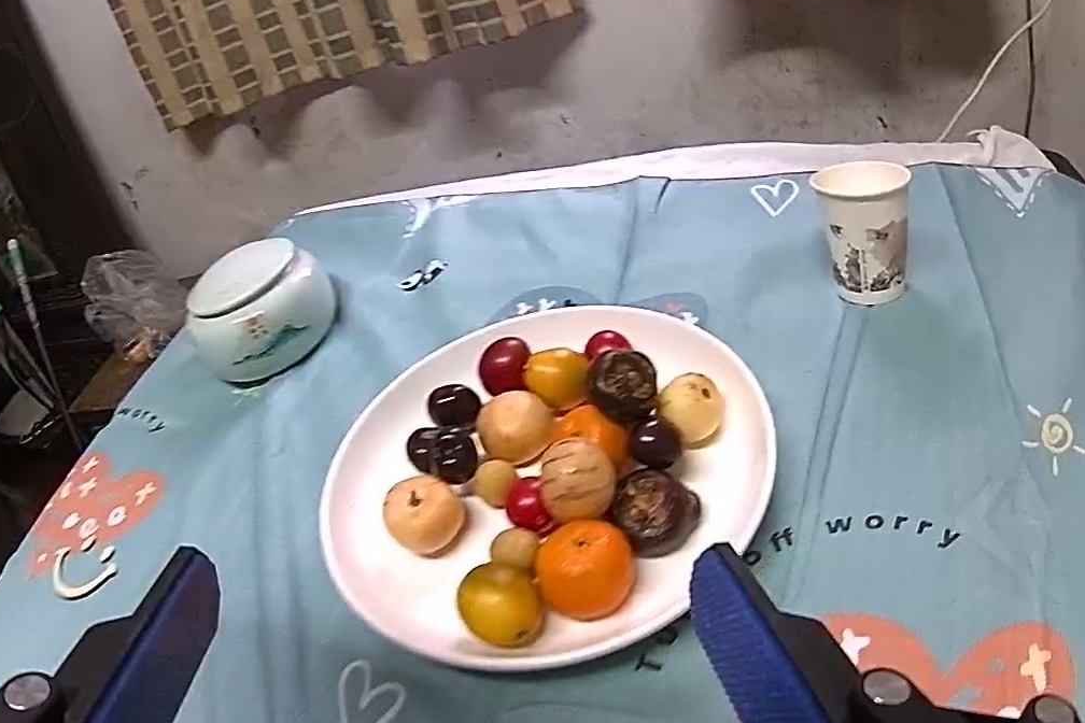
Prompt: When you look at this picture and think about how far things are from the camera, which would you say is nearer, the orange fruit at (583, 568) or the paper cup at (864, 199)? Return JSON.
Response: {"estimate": "orange fruit"}

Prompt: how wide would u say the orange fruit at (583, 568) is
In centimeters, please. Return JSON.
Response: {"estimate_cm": 4.6}

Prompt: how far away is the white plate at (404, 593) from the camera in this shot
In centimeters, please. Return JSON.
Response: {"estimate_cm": 34.0}

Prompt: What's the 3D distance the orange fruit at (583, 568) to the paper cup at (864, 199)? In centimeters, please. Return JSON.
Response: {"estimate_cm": 28.1}

